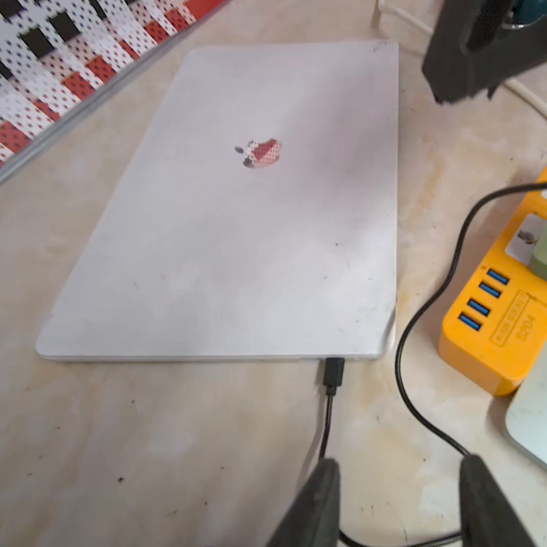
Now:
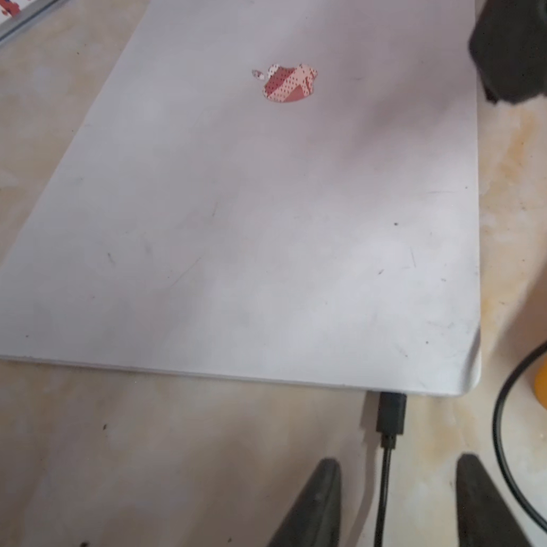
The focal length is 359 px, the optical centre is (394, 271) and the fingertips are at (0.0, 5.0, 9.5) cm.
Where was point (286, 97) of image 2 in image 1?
[260, 164]
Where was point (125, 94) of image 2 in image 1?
[143, 172]
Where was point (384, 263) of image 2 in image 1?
[328, 271]
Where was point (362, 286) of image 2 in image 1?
[312, 288]
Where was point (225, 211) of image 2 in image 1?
[217, 246]
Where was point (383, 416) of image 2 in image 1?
[327, 373]
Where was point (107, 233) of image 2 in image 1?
[134, 268]
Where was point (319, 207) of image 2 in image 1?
[284, 238]
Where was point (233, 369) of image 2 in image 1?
[223, 351]
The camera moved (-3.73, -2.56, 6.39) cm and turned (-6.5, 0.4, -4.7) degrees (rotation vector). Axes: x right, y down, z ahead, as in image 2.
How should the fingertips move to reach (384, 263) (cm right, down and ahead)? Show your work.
Same point in image 1: (328, 271)
Lens distortion: small
With the camera's turn undone = (328, 271) rotated by (6.5, -0.4, 4.7) degrees = (327, 225)
Parallax in x = 327 − 384 = -57 px
Pixels from centre = 327 − 394 = -67 px
Depth = (focal length × move right − pixels from centre × move ahead) / parallax = (359 × (-3.73) − (-67) × 6.39) / (-57) = (-1339.07 − (-428.13)) / (-57) = -910.94 / (-57) = 16.0 cm
Right of the camera = (x − centre x) × depth / focal length = (384 − 394) × 16.0 / 359 = -0.4 cm
Down from the camera = (y − centre y) × depth / focal length = (263 − 271) × 16.0 / 359 = -0.4 cm
From the fingertips = (right, down, depth) − fingertips = (-0.4, -0.4, 16.0) − (0.0, 5.0, 9.5) = (-0.4, -5.4, 6.5) cm
Between the fingers? no
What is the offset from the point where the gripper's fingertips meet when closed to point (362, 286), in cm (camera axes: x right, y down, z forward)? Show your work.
Same point in image 1: (312, 288)
Lens distortion: small
With the camera's turn undone = (312, 288) rotated by (6.5, -0.4, 4.7) degrees = (310, 240)
Parallax in x = 310 − 362 = -52 px
Pixels from centre = 310 − 394 = -84 px
Depth = (focal length × move right − pixels from centre × move ahead) / parallax = (359 × (-3.73) − (-84) × 6.39) / (-52) = (-1339.07 − (-536.76)) / (-52) = -802.31 / (-52) = 15.4 cm
Right of the camera = (x − centre x) × depth / focal length = (362 − 394) × 15.4 / 359 = -1.4 cm
Down from the camera = (y − centre y) × depth / focal length = (286 − 271) × 15.4 / 359 = 0.6 cm
From the fingertips = (right, down, depth) − fingertips = (-1.4, 0.6, 15.4) − (0.0, 5.0, 9.5) = (-1.4, -4.4, 5.9) cm
Between the fingers? no
